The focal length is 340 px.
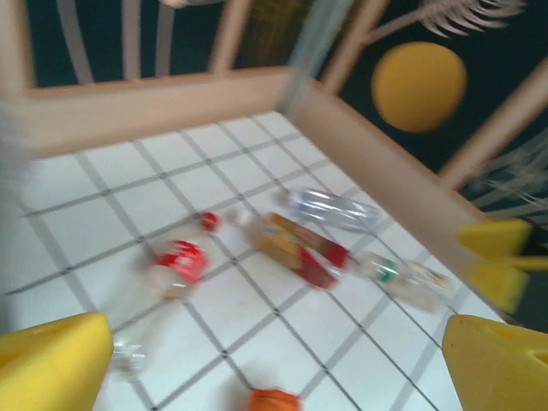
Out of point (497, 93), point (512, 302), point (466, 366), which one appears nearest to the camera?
point (466, 366)

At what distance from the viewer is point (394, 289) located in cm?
60.7

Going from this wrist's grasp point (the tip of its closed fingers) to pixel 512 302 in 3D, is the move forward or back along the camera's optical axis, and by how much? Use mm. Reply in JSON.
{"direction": "forward", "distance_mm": 145}

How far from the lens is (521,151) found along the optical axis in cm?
61.3

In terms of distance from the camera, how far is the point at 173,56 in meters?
0.56

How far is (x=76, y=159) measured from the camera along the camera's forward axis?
537mm

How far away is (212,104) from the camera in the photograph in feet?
2.36

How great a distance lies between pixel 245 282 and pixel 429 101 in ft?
1.71

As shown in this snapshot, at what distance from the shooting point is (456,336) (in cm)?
8.8

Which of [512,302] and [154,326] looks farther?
[154,326]

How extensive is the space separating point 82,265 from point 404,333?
491mm

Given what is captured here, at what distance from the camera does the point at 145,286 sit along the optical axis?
1.453 ft

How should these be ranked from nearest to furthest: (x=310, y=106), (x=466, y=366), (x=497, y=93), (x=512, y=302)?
1. (x=466, y=366)
2. (x=512, y=302)
3. (x=497, y=93)
4. (x=310, y=106)

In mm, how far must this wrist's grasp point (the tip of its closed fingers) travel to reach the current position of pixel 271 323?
402

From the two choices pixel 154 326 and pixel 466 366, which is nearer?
pixel 466 366

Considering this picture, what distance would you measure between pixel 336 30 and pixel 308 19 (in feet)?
0.23

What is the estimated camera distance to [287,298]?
1.678ft

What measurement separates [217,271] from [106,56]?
1.151 feet

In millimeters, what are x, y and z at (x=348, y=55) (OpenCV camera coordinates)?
(172, -346, 765)

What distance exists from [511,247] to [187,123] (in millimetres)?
595

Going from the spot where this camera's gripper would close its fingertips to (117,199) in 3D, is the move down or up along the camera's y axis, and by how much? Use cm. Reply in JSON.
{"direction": "up", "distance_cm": 4.7}

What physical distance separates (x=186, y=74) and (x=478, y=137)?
0.57 meters

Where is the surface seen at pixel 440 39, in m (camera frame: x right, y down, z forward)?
(0.320, -0.319, 0.638)

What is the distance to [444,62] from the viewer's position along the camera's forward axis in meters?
0.65

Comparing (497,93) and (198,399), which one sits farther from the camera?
(497,93)

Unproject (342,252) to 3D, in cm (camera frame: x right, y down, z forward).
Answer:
(10.8, 7.0, 52.7)

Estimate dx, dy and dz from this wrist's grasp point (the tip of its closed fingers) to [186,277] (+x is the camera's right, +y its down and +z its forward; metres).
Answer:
(-0.106, 0.051, 0.317)
